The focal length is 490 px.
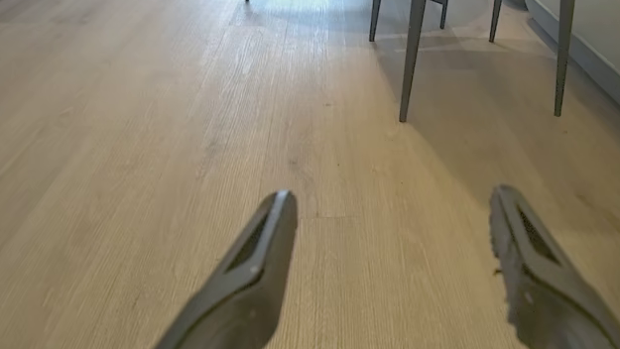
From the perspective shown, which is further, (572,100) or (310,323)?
(572,100)

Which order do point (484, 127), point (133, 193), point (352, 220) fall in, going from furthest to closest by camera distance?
point (484, 127) → point (133, 193) → point (352, 220)

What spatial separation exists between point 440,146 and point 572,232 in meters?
0.331

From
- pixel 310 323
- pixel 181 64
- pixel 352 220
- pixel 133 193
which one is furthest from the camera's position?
pixel 181 64

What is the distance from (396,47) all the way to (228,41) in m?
0.501

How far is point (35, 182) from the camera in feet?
3.261

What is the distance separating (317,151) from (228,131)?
208 mm

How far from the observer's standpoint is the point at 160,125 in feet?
3.714

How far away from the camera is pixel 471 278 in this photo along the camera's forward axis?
727mm

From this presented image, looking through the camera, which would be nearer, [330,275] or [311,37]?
[330,275]

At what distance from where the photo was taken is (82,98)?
1243 millimetres

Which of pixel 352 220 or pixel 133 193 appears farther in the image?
pixel 133 193

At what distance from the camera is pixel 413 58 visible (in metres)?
1.042

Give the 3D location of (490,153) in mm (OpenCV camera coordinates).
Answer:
(380, -44, 984)

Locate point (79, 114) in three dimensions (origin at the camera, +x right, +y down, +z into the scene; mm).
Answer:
(-507, -138, 1189)

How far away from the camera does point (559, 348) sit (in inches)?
2.58

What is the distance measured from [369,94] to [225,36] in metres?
0.570

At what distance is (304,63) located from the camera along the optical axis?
1.358 meters

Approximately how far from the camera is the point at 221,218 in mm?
880

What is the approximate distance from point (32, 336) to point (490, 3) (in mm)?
1716

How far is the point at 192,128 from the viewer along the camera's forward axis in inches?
44.06

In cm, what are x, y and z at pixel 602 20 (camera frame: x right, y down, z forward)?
(73.5, -39.1, 109.5)

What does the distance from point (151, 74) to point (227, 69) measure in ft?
0.620
